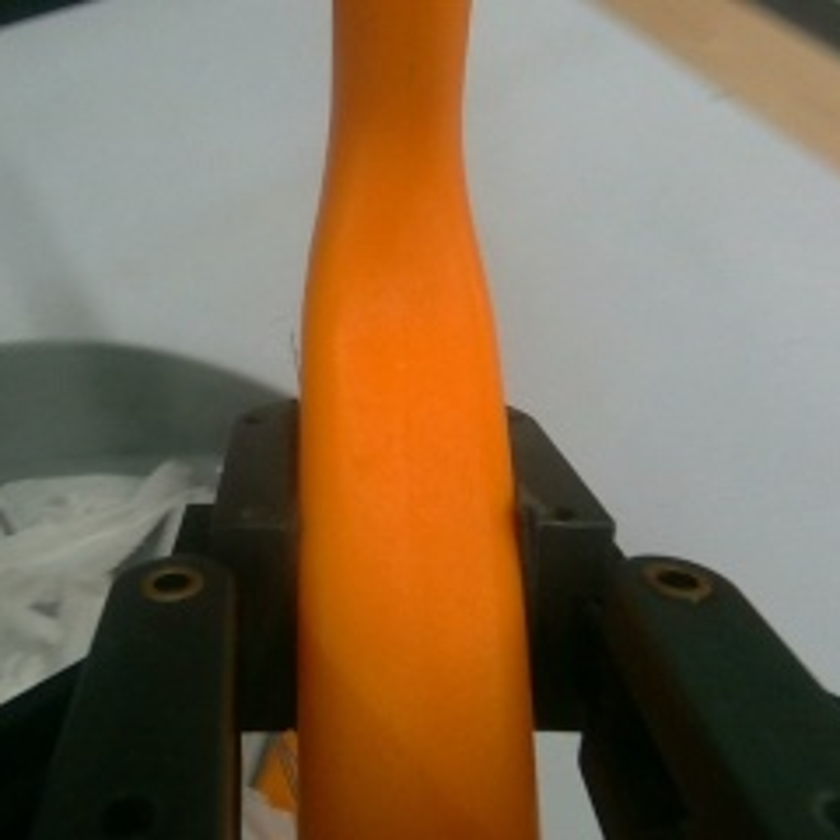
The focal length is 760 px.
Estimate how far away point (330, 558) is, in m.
0.077
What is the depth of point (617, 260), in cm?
25.8
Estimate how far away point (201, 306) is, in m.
0.247
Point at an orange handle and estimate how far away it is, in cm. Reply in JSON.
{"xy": [418, 715], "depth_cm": 7.0}
